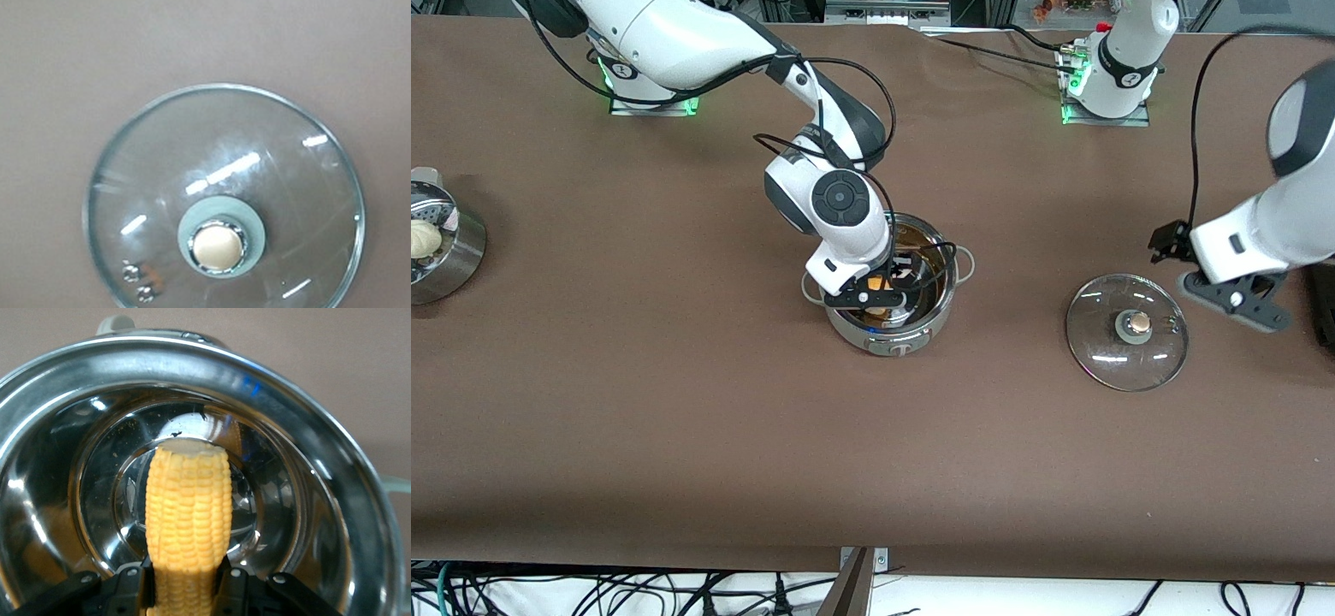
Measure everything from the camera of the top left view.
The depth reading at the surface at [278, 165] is 46.4 cm.
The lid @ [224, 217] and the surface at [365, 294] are 15.0 cm apart.
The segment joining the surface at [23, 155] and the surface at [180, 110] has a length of 13.9 cm.
